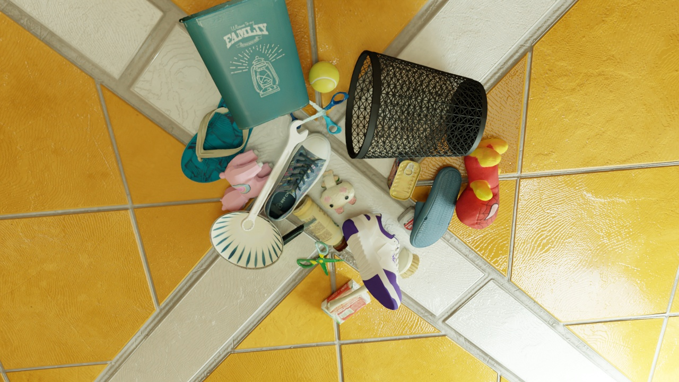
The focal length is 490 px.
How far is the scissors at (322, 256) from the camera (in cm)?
124.0
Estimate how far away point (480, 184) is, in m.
1.080
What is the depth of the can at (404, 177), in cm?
114.1
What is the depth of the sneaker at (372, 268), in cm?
118.7
